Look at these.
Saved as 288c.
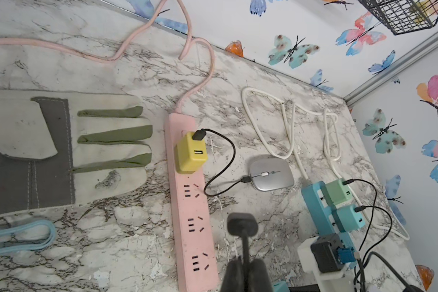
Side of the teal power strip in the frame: right.
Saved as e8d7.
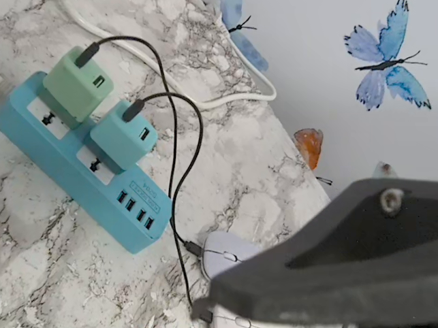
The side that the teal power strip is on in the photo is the left.
